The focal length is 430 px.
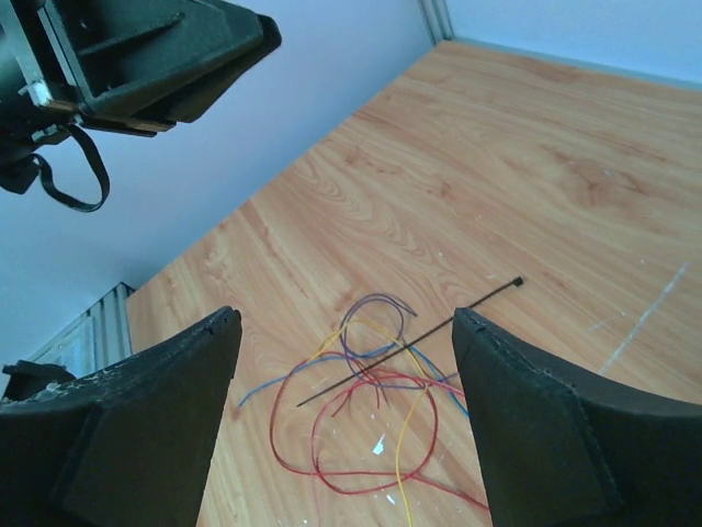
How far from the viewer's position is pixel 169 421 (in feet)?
0.29

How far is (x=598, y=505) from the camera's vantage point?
7.0cm

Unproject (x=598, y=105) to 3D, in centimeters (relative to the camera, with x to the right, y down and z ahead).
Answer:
(29.0, -17.9, 48.8)

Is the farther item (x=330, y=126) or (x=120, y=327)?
(x=330, y=126)

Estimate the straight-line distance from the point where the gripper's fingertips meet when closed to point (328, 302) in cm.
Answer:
35.0

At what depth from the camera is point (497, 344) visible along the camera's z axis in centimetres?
11.1

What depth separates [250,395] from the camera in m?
0.47

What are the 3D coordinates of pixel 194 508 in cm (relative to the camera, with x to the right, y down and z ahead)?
(-3.9, 6.2, 10.6)

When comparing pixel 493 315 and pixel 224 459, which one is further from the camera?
pixel 224 459

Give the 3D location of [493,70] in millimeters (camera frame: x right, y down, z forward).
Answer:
(214, -279, 623)

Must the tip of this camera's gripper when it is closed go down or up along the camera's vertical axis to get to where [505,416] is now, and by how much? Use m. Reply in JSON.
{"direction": "down", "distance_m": 0.019}

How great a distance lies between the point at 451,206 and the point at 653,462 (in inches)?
18.08

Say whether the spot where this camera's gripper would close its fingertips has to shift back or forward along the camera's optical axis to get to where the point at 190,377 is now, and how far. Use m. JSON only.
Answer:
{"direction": "back", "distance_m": 0.047}

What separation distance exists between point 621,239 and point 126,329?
0.66 meters

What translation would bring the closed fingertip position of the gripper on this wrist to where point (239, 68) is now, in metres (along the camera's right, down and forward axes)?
(-0.045, -0.110, 0.051)

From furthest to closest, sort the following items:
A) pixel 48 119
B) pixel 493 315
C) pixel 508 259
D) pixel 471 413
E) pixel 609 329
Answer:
pixel 508 259 > pixel 493 315 > pixel 609 329 > pixel 48 119 > pixel 471 413

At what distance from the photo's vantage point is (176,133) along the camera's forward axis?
664 mm

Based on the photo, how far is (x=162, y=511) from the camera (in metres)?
0.09

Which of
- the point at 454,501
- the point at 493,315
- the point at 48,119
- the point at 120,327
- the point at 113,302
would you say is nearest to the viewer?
the point at 48,119

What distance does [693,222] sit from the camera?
36.0 centimetres

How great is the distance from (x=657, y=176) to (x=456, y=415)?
0.30 metres

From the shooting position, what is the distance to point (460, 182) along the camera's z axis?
51.7 centimetres

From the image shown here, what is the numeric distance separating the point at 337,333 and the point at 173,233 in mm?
430

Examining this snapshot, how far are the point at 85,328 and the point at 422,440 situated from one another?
2.051 feet

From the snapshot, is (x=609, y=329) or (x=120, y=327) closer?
(x=609, y=329)

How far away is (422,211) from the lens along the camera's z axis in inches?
20.31

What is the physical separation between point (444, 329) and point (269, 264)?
0.28 m
